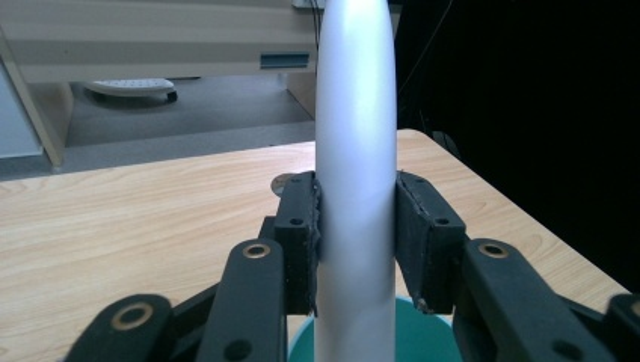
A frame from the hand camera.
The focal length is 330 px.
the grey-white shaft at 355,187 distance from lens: 9.1 cm
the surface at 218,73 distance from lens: 131.1 cm
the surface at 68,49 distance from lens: 105.8 cm
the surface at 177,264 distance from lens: 27.1 cm
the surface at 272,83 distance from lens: 215.5 cm
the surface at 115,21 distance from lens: 106.8 cm
